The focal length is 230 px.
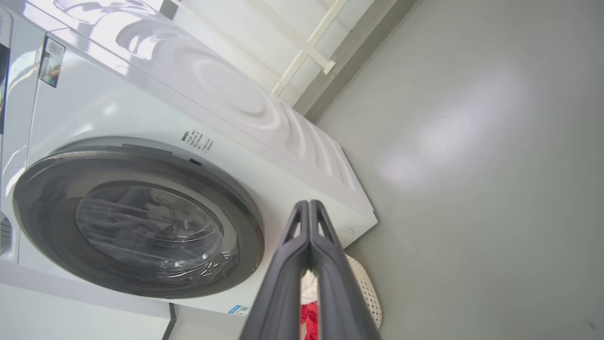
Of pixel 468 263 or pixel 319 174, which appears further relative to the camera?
pixel 319 174

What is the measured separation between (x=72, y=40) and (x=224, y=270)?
502mm

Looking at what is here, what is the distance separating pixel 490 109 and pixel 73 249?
95.0 cm

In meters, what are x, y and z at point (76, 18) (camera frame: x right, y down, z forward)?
(-0.353, -0.237, 0.348)

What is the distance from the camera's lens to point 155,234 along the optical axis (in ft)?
1.889

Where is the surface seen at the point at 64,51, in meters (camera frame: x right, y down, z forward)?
(-0.319, -0.159, 0.300)

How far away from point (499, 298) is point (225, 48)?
1.313 meters

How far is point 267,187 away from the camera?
1.537 feet

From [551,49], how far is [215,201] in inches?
28.66

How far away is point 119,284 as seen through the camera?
558 mm

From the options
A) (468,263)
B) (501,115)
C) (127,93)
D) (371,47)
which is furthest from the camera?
(371,47)

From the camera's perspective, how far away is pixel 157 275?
1.883 feet

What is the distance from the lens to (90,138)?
36.7 cm

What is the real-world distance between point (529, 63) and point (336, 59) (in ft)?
2.783

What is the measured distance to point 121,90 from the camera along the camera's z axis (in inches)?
13.15

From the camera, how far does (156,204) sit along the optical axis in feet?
1.640

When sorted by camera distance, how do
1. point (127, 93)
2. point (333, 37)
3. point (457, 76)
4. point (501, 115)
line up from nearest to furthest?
point (127, 93) < point (501, 115) < point (457, 76) < point (333, 37)

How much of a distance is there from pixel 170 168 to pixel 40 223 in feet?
0.941

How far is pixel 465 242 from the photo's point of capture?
418 millimetres

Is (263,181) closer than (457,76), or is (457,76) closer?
(263,181)

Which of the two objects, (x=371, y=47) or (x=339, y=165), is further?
(x=371, y=47)

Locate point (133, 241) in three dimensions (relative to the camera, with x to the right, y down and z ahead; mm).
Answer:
(-414, 180, 569)

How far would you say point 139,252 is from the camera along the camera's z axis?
0.575m
